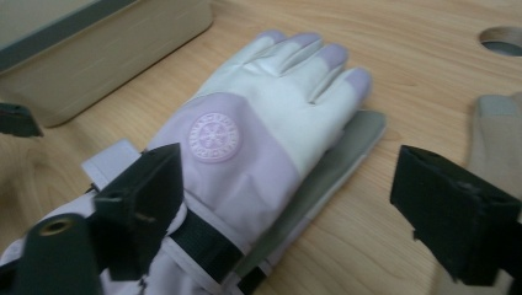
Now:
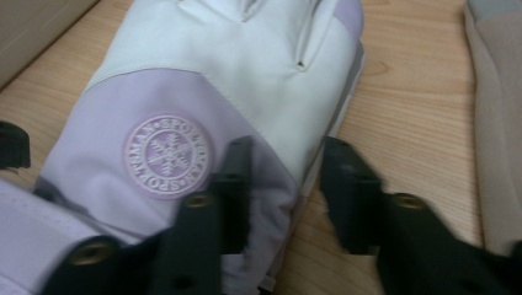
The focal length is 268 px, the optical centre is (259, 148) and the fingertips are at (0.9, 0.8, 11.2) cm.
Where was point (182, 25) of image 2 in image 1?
[242, 75]
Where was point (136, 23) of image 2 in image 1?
[219, 73]
